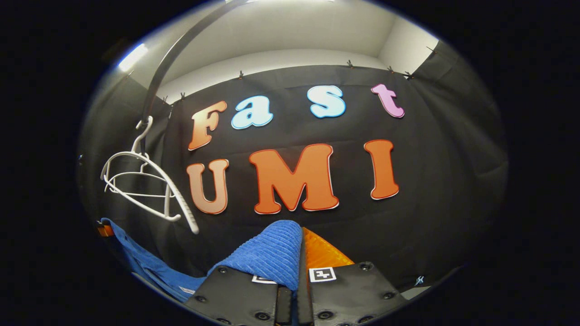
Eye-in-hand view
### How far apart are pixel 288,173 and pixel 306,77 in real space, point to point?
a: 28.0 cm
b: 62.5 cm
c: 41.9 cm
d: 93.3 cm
b

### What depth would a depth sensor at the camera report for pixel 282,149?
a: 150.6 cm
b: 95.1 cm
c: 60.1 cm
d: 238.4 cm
c

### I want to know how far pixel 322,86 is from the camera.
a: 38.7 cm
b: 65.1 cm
b

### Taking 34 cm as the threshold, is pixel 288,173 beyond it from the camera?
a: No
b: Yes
b

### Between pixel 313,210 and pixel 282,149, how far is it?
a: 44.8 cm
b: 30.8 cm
b

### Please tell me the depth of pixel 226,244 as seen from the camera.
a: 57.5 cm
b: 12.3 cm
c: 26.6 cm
a

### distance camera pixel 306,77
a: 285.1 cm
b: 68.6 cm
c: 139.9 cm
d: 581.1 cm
b

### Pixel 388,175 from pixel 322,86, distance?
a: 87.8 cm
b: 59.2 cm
b

